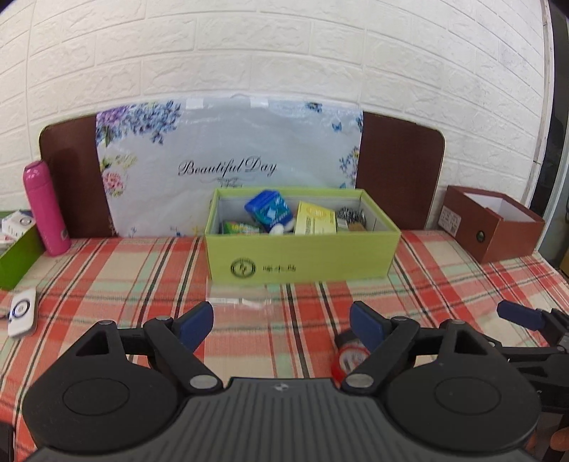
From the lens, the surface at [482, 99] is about 17.0 in away.
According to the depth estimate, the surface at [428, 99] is 16.9 in from the camera.
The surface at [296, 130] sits 16.6 in from the camera.
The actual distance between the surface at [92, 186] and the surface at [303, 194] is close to 16.1 in.
